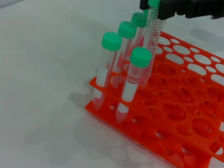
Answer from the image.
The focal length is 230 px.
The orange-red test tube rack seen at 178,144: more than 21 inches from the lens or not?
Nope.

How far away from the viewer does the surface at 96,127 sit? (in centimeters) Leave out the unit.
29.3

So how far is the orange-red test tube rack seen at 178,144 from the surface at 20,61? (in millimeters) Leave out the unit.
260

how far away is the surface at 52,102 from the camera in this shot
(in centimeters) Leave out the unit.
30.7

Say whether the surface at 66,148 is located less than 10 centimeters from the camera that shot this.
Nope.

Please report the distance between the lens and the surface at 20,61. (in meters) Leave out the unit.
0.353

